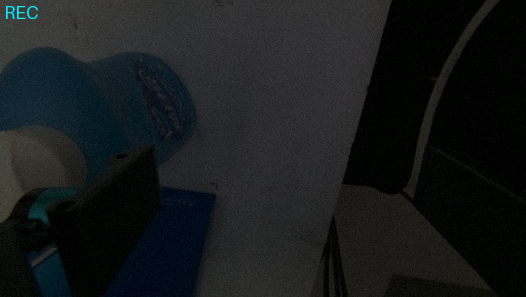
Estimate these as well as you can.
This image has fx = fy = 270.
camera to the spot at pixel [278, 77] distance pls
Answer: 27.9cm
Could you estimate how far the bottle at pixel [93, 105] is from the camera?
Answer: 12.0cm
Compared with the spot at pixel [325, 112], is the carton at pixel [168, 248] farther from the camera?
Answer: no
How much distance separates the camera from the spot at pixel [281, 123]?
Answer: 29.3cm
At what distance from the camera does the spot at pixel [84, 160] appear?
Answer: 10.9cm
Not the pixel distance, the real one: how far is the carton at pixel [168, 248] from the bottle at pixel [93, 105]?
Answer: 13.5cm
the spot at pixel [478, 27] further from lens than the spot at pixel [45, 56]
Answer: yes
